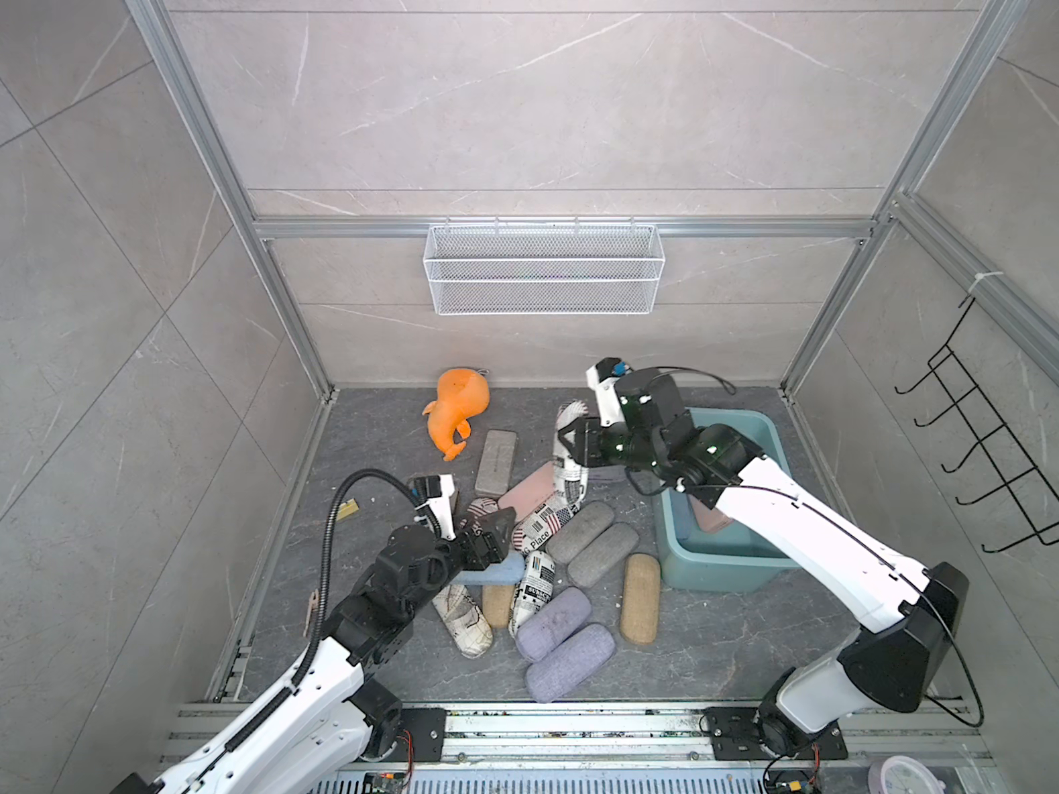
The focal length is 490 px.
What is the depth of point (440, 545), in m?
0.663
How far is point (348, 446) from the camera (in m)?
1.116
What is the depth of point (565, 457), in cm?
72.7
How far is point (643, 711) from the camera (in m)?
0.787
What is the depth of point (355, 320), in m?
1.119
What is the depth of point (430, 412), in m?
1.125
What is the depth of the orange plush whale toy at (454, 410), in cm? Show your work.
Actual size ≈ 21.0 cm
Opposite edges: (437, 452), (471, 368)
Size in pixels = √((471 - 437)² + (452 - 368)²) = 91 px
Depth = focal length × actual size / size in pixels = 490 × 21.0 / 91 = 113.1 cm
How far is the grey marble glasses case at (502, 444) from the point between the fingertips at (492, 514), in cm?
33.1
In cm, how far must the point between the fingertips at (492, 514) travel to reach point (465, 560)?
10.8
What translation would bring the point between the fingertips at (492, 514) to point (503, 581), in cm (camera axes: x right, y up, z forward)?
1.1, -13.3, 8.6
